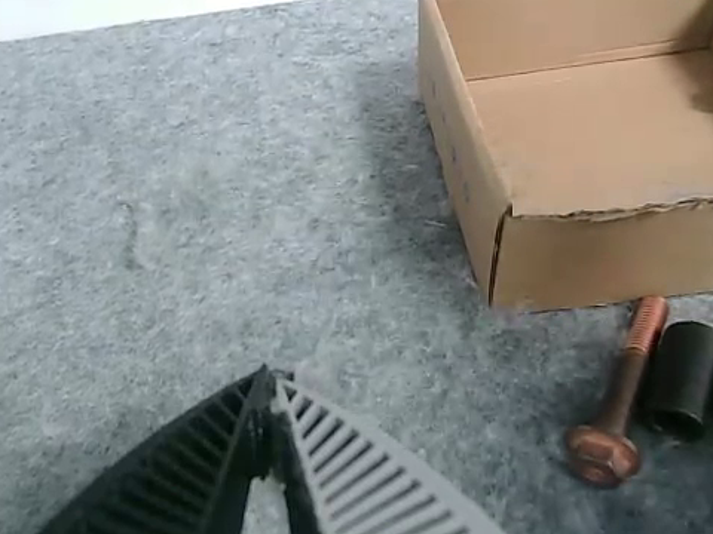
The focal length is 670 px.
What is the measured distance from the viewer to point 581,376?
0.725 ft

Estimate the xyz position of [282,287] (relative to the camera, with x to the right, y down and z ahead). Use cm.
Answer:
(-2.9, 0.8, 25.9)

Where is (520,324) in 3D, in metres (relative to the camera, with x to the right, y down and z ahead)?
(0.057, 0.020, 0.237)

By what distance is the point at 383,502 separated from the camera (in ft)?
0.303

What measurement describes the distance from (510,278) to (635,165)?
10.1cm

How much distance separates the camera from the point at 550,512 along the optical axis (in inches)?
7.54

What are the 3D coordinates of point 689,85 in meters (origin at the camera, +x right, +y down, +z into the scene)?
(0.152, -0.083, 0.322)

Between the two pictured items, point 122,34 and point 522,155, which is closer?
point 522,155

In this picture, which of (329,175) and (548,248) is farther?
(329,175)

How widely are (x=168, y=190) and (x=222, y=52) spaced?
0.404ft

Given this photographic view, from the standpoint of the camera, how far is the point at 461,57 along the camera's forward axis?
1.082ft

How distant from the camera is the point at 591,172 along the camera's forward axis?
0.939ft

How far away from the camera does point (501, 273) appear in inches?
8.71

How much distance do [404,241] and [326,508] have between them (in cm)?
18.6

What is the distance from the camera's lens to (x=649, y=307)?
0.231 m

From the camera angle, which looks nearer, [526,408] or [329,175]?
[526,408]

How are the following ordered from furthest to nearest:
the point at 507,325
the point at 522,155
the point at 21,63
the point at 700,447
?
the point at 21,63, the point at 522,155, the point at 507,325, the point at 700,447

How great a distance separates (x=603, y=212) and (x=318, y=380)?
4.10 inches

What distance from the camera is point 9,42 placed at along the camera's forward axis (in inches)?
16.82

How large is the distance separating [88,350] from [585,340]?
0.177 m

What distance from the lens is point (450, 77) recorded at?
25.7 centimetres

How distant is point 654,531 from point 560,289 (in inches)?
3.10

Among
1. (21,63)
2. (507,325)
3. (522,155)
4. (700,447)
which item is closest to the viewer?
(700,447)
